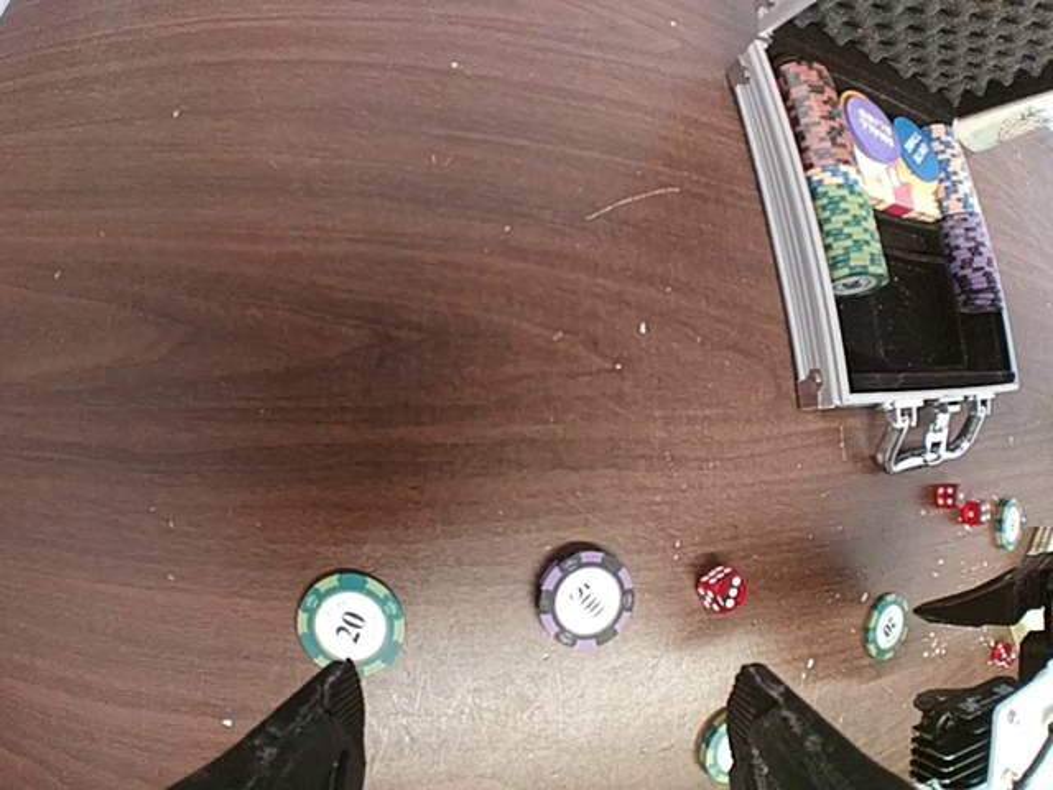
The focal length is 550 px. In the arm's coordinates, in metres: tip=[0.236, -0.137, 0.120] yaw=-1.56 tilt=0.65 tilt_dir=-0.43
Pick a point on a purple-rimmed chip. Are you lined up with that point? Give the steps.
Purple-rimmed chip: pixel (586, 599)
Where the gripper would land if lowered vertically: (455, 595)
Offset right in the picture: about 0.050 m
Offset up in the picture: about -0.003 m
Picture right, in the arm's axes = (cos(yaw), sin(yaw)) = (cos(-1.56), sin(-1.56)) = (0.011, -1.000)
Picture up, in the arm's axes = (-sin(yaw), cos(yaw)) = (1.000, 0.011)
Move = offset right * picture right + offset up * picture up = 0.050 * (0.011, -1.000) + (-0.003) * (1.000, 0.011) = (-0.002, -0.050) m
New position = tip + move = (0.236, -0.137) + (-0.002, -0.050) = (0.234, -0.187) m
Length of the move = sqrt((-0.002)^2 + (-0.050)^2) = 0.050 m
Lined up (within 0.02 m)? 0.050 >= 0.02, so no
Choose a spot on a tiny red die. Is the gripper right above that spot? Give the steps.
Tiny red die: pixel (974, 511)
Where the gripper would land if lowered vertically: (455, 595)
Offset right in the picture: about 0.332 m
Offset up in the picture: about 0.016 m
Picture right, in the arm's axes = (cos(yaw), sin(yaw)) = (cos(-1.56), sin(-1.56)) = (0.011, -1.000)
Picture up, in the arm's axes = (-sin(yaw), cos(yaw)) = (1.000, 0.011)
Move = offset right * picture right + offset up * picture up = 0.332 * (0.011, -1.000) + 0.016 * (1.000, 0.011) = (0.020, -0.332) m
New position = tip + move = (0.236, -0.137) + (0.020, -0.332) = (0.256, -0.469) m
Length of the move = sqrt(0.020^2 + (-0.332)^2) = 0.333 m
Lined up (within 0.02 m)? 0.333 >= 0.02, so no
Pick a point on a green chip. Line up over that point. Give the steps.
Green chip: pixel (349, 618)
Where the gripper would land if lowered vertically: (455, 595)
Offset right in the picture: about -0.040 m
Offset up in the picture: about -0.009 m
Picture right, in the arm's axes = (cos(yaw), sin(yaw)) = (cos(-1.56), sin(-1.56)) = (0.011, -1.000)
Picture up, in the arm's axes = (-sin(yaw), cos(yaw)) = (1.000, 0.011)
Move = offset right * picture right + offset up * picture up = -0.040 * (0.011, -1.000) + (-0.009) * (1.000, 0.011) = (-0.009, 0.040) m
New position = tip + move = (0.236, -0.137) + (-0.009, 0.040) = (0.227, -0.097) m
Length of the move = sqrt((-0.009)^2 + 0.040^2) = 0.041 m
Lined up to begin with (within 0.02 m)? 0.041 >= 0.02, so no
